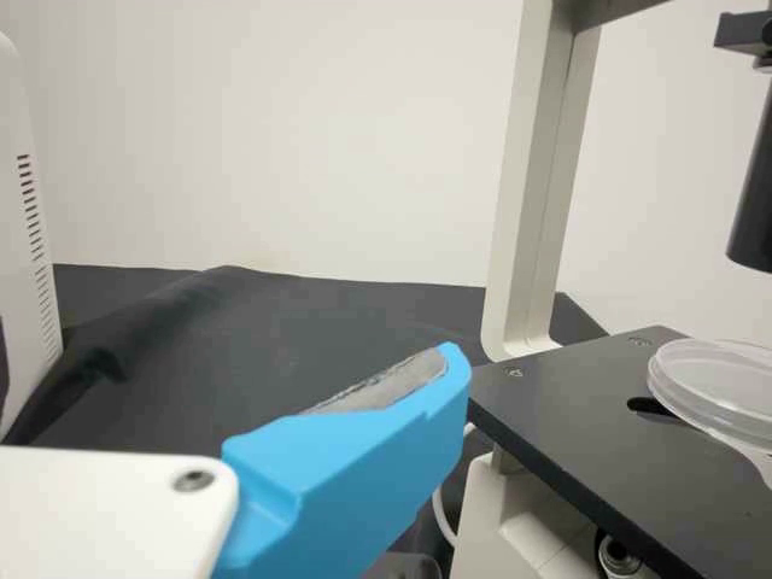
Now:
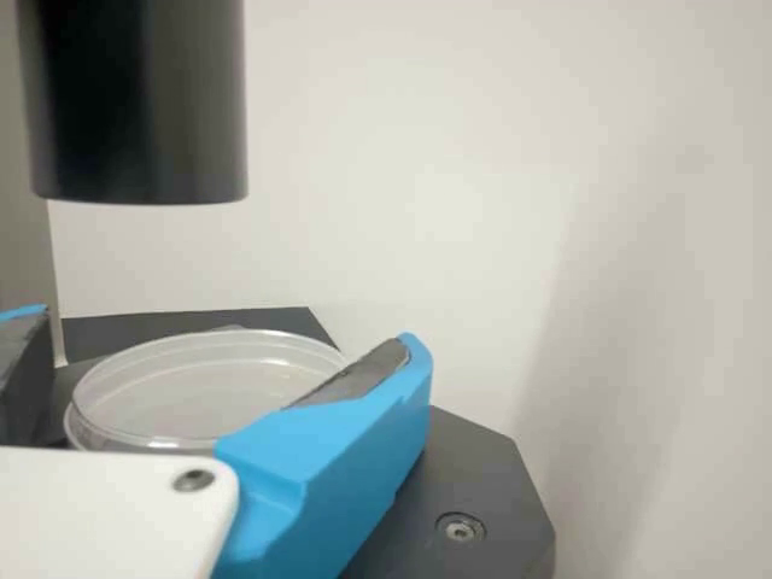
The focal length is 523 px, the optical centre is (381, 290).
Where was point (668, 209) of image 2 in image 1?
out of view
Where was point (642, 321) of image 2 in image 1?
out of view
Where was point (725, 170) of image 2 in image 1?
out of view
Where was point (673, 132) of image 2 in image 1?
out of view
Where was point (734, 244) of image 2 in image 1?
out of view
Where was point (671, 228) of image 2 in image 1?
out of view
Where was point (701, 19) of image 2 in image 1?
out of view
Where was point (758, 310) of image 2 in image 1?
out of view
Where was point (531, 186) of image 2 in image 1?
out of view
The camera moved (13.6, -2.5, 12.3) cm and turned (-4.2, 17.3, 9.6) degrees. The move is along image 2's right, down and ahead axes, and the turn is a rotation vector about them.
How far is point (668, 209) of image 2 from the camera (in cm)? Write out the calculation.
Same point in image 1: out of view, so can't triangulate
Estimated depth ≈ 26.1 cm
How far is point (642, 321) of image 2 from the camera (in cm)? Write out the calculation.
Same point in image 1: out of view, so can't triangulate
Estimated depth ≈ 27.6 cm
